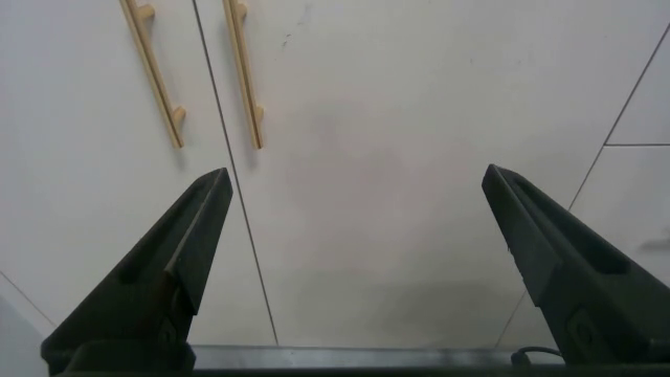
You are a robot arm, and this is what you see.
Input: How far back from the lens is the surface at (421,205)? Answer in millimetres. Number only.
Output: 408
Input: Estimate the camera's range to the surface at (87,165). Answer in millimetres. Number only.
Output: 372
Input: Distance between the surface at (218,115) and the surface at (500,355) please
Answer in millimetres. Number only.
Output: 691
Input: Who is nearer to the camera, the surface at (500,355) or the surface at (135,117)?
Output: surface at (135,117)
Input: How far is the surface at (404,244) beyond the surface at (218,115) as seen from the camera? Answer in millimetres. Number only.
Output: 123
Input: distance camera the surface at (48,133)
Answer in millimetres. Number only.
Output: 345
